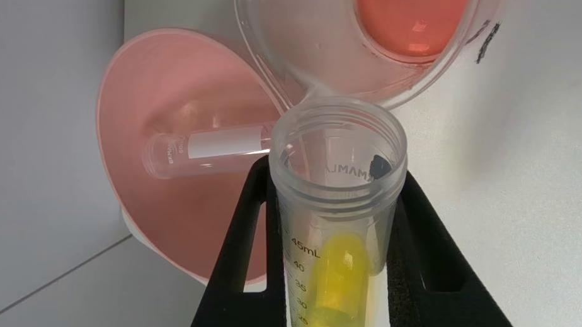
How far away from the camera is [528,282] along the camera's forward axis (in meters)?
0.232

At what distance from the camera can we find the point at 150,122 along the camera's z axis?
0.277m

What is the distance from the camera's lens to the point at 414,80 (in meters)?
0.222

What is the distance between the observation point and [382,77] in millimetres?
230

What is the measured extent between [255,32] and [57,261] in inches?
12.27

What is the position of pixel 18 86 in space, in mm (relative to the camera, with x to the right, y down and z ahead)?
(-177, -50, 266)

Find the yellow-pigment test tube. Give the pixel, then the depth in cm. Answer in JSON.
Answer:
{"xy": [336, 260], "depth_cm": 10.4}

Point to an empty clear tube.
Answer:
(204,151)

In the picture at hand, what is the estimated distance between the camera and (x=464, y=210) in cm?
23.8

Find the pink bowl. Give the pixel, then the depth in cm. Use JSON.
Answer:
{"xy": [174, 210], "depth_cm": 28.3}

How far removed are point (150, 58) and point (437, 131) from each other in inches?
6.61

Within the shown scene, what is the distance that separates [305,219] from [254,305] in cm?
3.0

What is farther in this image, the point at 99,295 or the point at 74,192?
the point at 99,295

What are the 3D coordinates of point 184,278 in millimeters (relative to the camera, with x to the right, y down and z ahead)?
(-154, 166, 580)

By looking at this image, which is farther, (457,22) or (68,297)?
(68,297)

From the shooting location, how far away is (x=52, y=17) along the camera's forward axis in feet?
0.876

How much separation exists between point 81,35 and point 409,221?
0.281 meters

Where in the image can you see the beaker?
(299, 34)

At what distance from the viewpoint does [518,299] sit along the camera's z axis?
0.783 feet

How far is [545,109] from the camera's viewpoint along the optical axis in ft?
0.657

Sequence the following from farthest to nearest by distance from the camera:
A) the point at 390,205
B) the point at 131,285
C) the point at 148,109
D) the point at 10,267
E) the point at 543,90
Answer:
the point at 131,285, the point at 10,267, the point at 148,109, the point at 543,90, the point at 390,205
